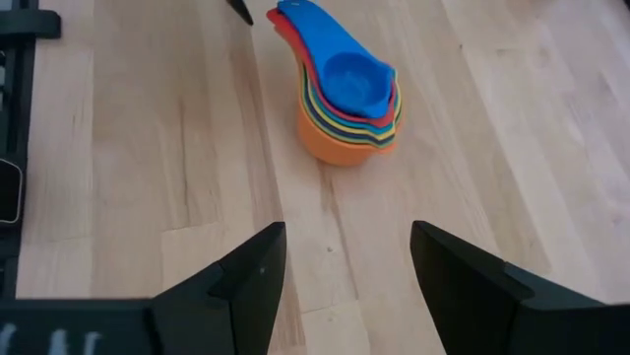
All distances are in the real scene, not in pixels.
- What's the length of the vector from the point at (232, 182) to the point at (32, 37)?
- Best guess: 21.6 cm.
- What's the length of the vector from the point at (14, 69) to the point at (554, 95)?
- Best guess: 53.5 cm.
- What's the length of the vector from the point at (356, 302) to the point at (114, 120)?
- Best guess: 24.5 cm.
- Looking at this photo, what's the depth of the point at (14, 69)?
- Depth: 26.1 cm.
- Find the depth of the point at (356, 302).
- It's roughly 24.6 cm from the lens.
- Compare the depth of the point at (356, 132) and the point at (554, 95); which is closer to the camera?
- That's the point at (356, 132).
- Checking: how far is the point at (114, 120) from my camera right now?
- The camera is 26.0 cm from the point at (114, 120).
